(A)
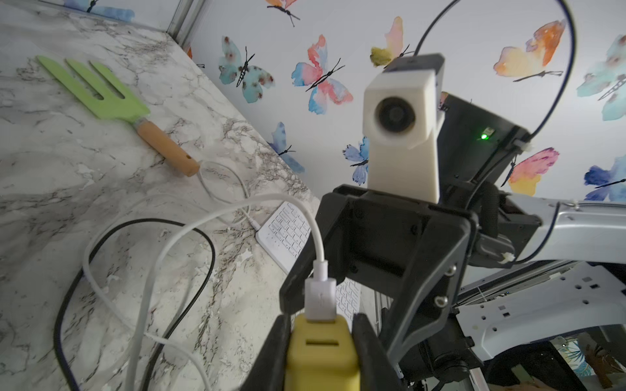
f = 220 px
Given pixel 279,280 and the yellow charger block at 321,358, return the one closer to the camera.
The yellow charger block at 321,358, I think.
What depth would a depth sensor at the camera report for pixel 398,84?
Somewhere near 99 mm.
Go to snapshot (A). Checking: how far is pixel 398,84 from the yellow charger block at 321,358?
Around 106 mm, point to point.
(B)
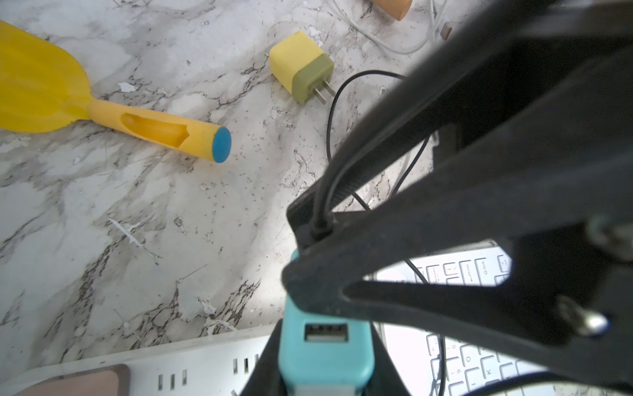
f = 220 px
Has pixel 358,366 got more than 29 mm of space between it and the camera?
Yep.
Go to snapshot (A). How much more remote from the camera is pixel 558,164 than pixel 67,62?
By about 235 mm.
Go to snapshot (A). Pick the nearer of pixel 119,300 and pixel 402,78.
Should be pixel 402,78.
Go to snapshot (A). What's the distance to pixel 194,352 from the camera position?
That's 210 mm.
